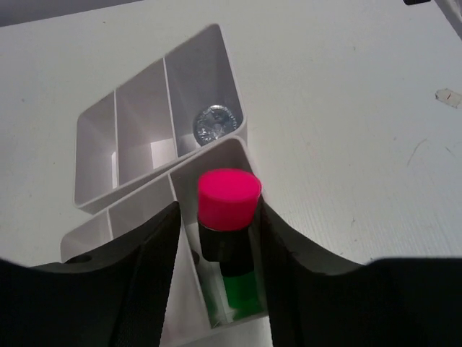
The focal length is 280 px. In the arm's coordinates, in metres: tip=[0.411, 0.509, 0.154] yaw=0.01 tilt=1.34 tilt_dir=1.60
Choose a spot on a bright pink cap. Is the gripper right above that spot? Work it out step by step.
Bright pink cap: at (229, 196)
Where the gripper would land: (219, 209)
Gap right in the image: about 0.008 m
Gap up in the image: about -0.008 m (measured parallel to the ground, though from here the point appears above the landing spot)
Image right, in the arm's axes = (cos(yaw), sin(yaw)) = (cos(0.01), sin(0.01)) = (1.000, 0.010)
Image up, in the arm's axes = (-sin(yaw), cos(yaw)) = (-0.010, 1.000)
Move = gap right * image right + gap up * image up = 0.008 * (1.000, 0.010) + (-0.008) * (-0.010, 1.000) = (0.008, -0.008) m
Target = tip + move = (0.411, 0.509) + (0.008, -0.008) = (0.419, 0.501) m
Length of the move = sqrt(0.008^2 + (-0.008)^2) = 0.011 m
Lined up (within 0.02 m)? 0.011 < 0.02, so yes
